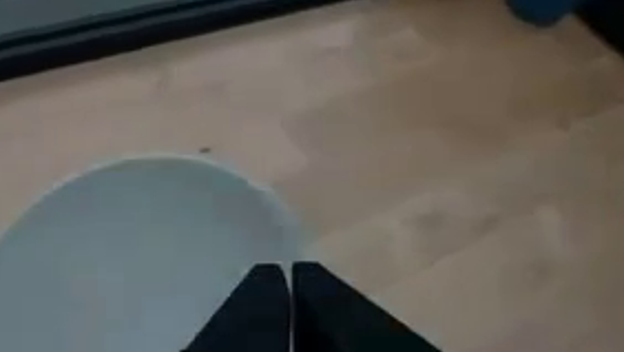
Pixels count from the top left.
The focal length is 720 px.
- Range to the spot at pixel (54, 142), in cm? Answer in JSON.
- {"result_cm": 38.3}
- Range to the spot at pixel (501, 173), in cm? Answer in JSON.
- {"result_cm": 49.8}
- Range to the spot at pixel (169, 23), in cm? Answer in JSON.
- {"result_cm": 45.8}
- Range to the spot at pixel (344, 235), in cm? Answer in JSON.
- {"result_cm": 41.7}
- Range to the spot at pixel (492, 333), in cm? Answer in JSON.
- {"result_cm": 41.4}
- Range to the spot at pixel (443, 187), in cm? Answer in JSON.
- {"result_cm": 47.1}
